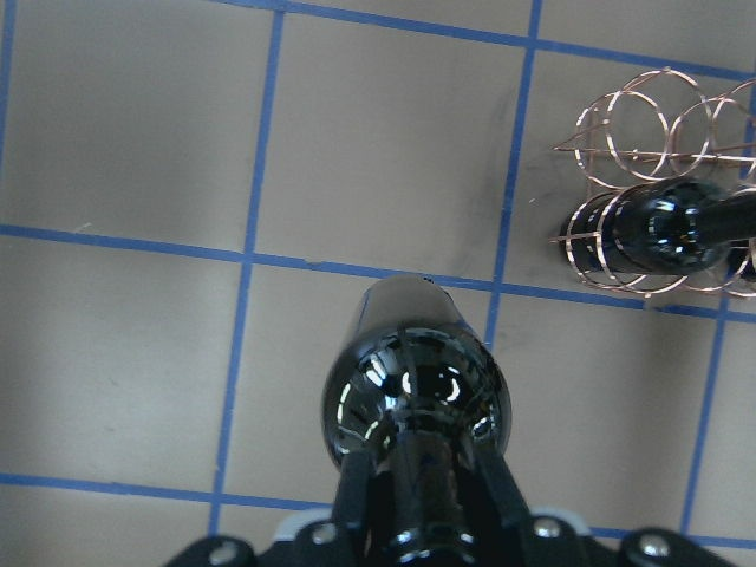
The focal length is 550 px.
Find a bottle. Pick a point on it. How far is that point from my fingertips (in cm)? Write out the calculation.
Where the fingertips would meet: at (421, 485), depth ≈ 16.0 cm
Bottle: at (670, 227), depth ≈ 37.3 cm
Forward = object depth − fingertip depth = 37.3 − 16.0 = 21.3 cm
Right of the fingertips ≈ 18.4 cm
Down from the fingertips ≈ -9.6 cm
Straight-line distance = √(forward² + right² + down²) = √(21.3² + 18.4² + (-9.6)²) = 29.7 cm
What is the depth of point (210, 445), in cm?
53.5
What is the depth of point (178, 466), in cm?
53.4
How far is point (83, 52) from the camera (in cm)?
50.5
